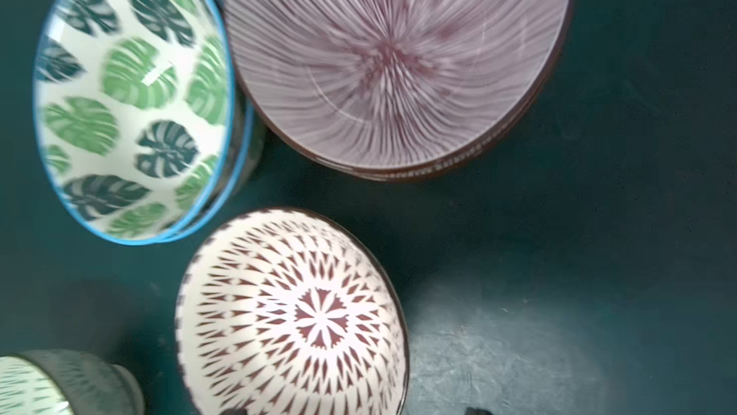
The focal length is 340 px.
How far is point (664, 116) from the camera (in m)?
0.151
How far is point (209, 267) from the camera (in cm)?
17.7
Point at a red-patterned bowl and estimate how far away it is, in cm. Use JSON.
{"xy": [395, 47], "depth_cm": 15.3}
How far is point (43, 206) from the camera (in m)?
0.274
